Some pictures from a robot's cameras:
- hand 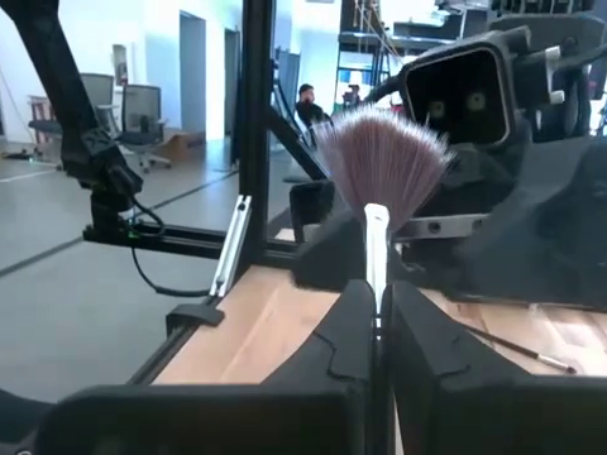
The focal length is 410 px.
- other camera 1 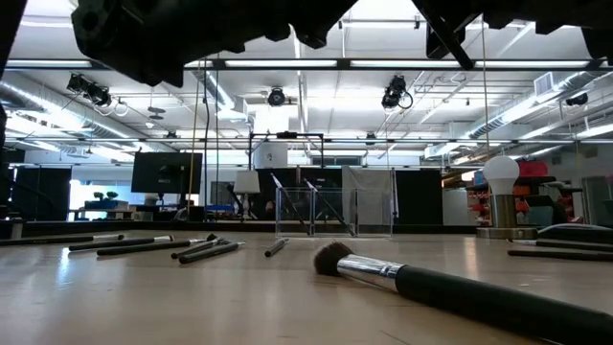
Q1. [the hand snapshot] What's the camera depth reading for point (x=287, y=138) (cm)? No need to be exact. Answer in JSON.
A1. {"answer_cm": 57}

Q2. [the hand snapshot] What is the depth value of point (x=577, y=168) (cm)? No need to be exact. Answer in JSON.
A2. {"answer_cm": 13}

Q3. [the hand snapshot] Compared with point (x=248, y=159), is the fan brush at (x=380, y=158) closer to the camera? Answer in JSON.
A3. {"answer": true}

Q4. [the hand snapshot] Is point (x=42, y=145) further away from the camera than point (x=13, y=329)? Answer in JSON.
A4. {"answer": true}

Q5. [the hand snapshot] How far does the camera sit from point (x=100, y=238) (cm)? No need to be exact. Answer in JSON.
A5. {"answer_cm": 67}

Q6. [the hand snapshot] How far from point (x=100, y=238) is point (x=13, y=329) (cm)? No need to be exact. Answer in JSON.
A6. {"answer_cm": 159}

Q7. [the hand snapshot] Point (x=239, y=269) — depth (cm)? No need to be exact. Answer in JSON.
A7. {"answer_cm": 59}

